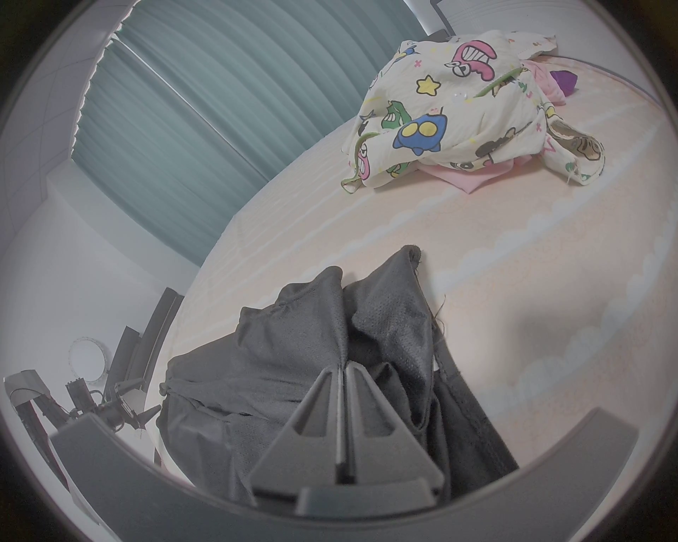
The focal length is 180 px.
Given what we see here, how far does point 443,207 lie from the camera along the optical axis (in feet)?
0.463

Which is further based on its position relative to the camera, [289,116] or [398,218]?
[289,116]

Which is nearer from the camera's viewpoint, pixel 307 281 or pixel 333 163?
pixel 307 281

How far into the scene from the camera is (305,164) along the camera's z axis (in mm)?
653

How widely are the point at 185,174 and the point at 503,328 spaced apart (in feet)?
6.856

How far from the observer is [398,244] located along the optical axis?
15.0 cm

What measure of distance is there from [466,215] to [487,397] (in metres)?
0.124

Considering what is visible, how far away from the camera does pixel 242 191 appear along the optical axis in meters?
1.462

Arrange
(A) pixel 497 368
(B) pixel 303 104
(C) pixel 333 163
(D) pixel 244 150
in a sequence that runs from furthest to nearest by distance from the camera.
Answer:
(D) pixel 244 150
(B) pixel 303 104
(C) pixel 333 163
(A) pixel 497 368

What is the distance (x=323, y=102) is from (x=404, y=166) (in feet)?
4.506

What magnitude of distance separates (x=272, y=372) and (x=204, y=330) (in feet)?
1.031

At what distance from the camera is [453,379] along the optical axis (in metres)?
0.076

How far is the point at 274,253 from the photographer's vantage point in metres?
0.299

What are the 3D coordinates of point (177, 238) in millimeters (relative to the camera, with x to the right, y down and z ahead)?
(-1901, -394, 1704)

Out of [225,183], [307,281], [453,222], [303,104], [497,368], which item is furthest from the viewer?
[225,183]

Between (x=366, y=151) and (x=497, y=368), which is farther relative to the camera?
(x=366, y=151)

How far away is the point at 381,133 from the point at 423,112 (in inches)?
1.82

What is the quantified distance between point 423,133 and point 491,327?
142 mm

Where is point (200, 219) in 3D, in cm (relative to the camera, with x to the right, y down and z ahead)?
(-146.5, -54.9, 160.3)

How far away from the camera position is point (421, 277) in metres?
0.121

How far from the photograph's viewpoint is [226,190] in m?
1.433

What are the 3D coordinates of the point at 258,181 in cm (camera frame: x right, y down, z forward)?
(-69.8, -78.2, 141.4)

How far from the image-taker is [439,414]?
66mm
